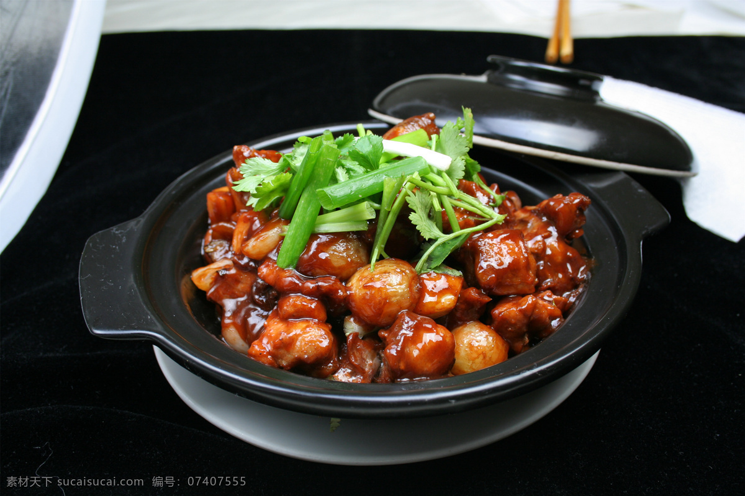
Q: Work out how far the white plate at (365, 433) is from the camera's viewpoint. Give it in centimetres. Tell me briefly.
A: Looks like 32.4 centimetres.
